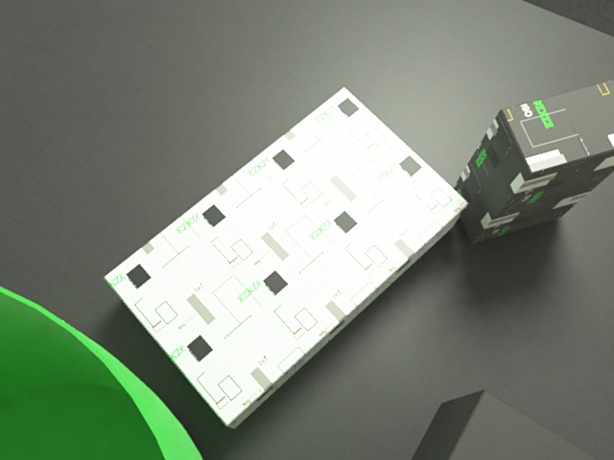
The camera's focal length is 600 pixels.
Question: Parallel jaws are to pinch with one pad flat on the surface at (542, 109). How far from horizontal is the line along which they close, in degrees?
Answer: about 90°

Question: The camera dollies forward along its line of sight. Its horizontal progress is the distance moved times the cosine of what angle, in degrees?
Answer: about 70°

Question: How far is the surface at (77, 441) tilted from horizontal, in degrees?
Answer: about 0°

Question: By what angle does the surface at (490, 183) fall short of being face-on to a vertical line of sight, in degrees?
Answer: about 90°

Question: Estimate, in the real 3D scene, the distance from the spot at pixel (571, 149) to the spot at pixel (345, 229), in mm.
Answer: about 127 mm

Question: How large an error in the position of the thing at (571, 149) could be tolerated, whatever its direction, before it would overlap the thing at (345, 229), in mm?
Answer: about 8 mm

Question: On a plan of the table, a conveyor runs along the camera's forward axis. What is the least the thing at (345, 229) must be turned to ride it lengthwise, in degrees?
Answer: about 45°

